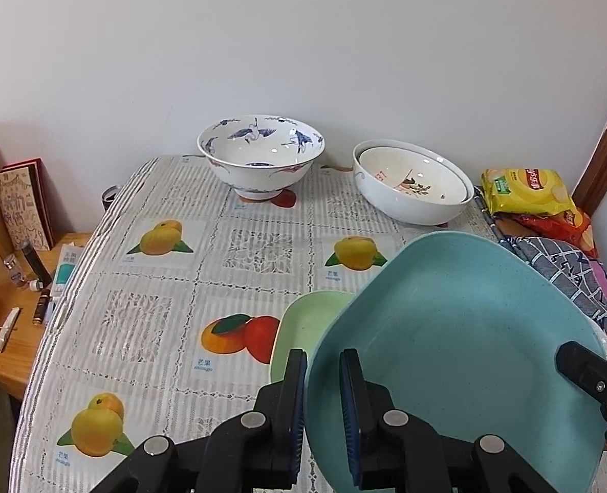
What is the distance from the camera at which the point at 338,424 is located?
4.18 inches

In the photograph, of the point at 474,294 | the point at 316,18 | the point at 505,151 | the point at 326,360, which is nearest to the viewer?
the point at 326,360

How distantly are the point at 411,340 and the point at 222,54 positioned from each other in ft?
1.626

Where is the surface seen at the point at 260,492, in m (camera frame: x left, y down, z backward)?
(0.036, 0.186, -0.185)

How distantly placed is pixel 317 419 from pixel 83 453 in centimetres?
23.6

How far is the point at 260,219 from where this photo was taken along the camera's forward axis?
420mm

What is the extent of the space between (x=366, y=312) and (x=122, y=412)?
23.5 centimetres

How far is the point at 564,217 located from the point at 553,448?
55.3 cm

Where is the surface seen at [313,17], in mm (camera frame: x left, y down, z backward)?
(-9, -359, -394)

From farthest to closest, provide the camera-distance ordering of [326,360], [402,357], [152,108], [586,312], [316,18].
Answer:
[152,108]
[316,18]
[586,312]
[402,357]
[326,360]

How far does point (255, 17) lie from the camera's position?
391mm

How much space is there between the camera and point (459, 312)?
15.0 cm

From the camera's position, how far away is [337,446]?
99 mm

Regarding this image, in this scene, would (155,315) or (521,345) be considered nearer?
(521,345)

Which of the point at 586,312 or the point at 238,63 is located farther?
the point at 238,63

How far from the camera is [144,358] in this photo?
10.14 inches

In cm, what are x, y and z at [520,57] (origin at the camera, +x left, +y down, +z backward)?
(-38.6, -36.7, -39.9)

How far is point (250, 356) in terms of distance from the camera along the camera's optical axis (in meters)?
0.276

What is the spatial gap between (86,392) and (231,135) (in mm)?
411

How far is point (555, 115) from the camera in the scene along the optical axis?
1.517ft

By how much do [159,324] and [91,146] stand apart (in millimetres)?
455

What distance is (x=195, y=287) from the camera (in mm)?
325

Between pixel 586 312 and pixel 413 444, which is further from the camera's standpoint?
pixel 586 312
